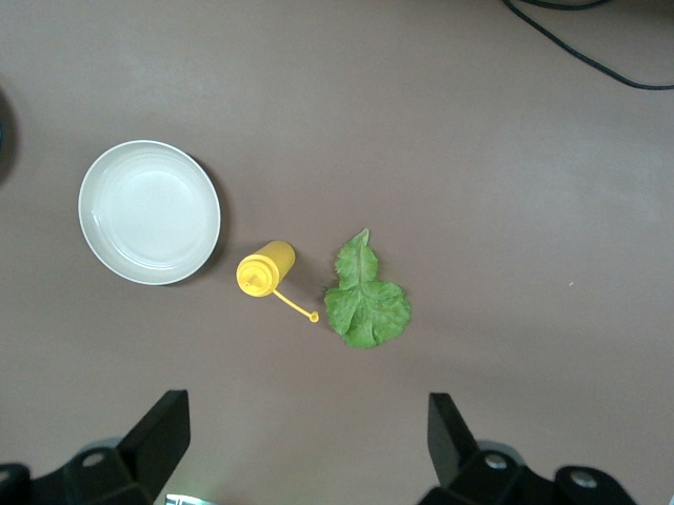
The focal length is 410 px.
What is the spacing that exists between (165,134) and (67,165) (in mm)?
151

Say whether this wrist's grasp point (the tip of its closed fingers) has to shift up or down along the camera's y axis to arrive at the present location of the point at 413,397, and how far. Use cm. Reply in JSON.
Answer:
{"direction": "down", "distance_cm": 15.7}

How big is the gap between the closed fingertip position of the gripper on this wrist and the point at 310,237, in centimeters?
42.5

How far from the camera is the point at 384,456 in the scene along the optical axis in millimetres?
633

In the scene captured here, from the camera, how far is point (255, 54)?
53.9 centimetres

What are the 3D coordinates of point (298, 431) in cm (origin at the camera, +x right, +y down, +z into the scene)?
(-6.4, 27.6, 63.1)

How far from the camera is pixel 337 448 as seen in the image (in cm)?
63.4

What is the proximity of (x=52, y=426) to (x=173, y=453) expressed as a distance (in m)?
0.681

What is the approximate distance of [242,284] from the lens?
0.437 meters

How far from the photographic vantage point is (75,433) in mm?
645

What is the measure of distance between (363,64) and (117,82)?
33.6cm

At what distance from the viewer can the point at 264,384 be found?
620mm

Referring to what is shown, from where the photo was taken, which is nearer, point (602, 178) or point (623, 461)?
point (602, 178)

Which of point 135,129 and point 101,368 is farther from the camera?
point 101,368

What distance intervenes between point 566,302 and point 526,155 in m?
0.219

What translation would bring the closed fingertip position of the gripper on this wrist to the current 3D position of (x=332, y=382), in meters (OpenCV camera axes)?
(0.000, 0.134, 0.452)

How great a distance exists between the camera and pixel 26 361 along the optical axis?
2.056 feet

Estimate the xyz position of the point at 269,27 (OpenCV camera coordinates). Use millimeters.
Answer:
(-93, -299, 533)

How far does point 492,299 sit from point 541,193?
0.533 ft

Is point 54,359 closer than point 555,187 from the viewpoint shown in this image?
No

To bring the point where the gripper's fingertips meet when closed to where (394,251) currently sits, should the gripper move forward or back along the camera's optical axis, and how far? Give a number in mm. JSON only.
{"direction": "forward", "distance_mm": 415}

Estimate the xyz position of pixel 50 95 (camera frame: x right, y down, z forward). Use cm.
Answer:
(-40.0, -22.0, 55.7)

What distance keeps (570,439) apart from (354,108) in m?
0.588

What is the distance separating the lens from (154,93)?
1.811 feet

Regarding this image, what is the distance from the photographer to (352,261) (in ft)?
1.871
